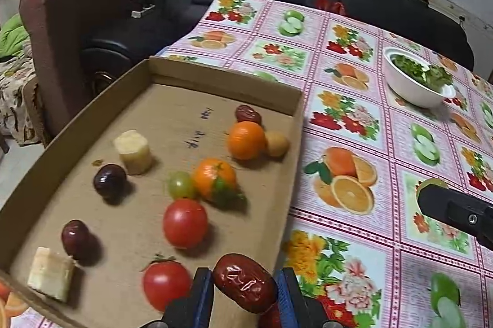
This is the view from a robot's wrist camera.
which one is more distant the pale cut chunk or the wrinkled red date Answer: The pale cut chunk.
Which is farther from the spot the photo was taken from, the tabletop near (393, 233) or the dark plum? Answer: The tabletop.
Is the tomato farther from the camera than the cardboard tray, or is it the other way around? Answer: The cardboard tray.
